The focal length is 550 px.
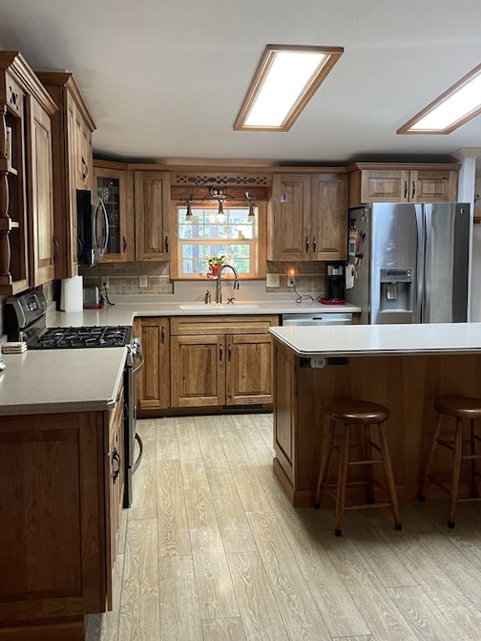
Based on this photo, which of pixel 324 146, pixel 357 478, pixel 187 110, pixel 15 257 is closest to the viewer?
pixel 15 257

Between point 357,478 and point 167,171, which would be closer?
point 357,478

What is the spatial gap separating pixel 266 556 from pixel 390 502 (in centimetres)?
72

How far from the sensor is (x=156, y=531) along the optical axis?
2820 mm

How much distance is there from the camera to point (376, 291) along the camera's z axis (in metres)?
4.67

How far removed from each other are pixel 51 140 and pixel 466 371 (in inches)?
102

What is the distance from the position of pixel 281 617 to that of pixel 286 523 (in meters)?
0.74

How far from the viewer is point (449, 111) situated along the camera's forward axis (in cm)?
405

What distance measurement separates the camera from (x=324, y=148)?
4647mm

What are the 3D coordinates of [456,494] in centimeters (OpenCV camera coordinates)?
(109, 88, 285)

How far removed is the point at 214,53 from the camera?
2889mm

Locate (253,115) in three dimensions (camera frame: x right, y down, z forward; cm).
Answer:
(9, -151, 401)

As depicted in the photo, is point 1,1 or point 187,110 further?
point 187,110

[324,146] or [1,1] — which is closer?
[1,1]

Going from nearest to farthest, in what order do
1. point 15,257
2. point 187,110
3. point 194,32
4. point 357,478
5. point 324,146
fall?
point 15,257 < point 194,32 < point 357,478 < point 187,110 < point 324,146

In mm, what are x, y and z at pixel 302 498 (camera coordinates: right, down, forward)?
(335, 965, 3068)

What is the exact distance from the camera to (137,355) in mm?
3305

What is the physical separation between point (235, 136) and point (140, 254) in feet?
4.26

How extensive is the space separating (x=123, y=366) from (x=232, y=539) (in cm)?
103

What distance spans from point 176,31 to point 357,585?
264 cm

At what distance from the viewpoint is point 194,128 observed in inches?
161

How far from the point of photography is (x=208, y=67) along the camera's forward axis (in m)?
3.07

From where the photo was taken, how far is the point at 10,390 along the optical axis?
2029 mm
